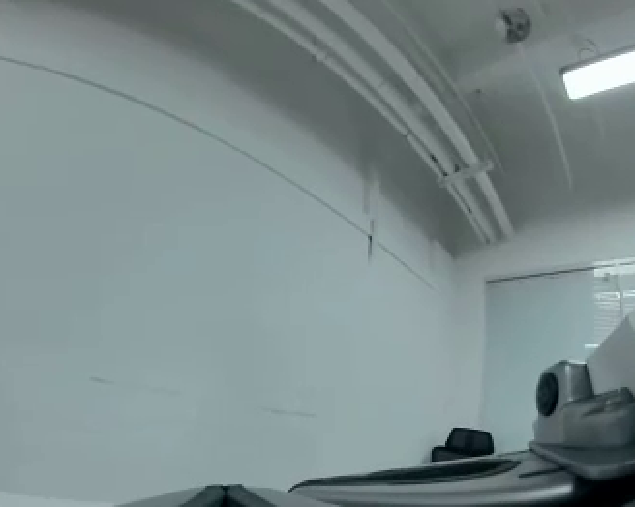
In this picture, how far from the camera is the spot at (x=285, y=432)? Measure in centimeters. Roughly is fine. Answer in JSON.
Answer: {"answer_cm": 110}
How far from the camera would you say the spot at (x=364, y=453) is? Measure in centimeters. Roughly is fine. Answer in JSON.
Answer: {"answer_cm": 144}
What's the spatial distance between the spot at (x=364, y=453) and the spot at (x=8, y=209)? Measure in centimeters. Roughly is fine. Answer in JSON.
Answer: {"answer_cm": 198}
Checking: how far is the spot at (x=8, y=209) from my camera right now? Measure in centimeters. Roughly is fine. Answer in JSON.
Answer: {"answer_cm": 61}
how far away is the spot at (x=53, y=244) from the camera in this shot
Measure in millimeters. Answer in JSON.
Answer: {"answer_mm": 687}
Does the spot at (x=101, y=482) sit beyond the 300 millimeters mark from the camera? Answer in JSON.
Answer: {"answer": true}
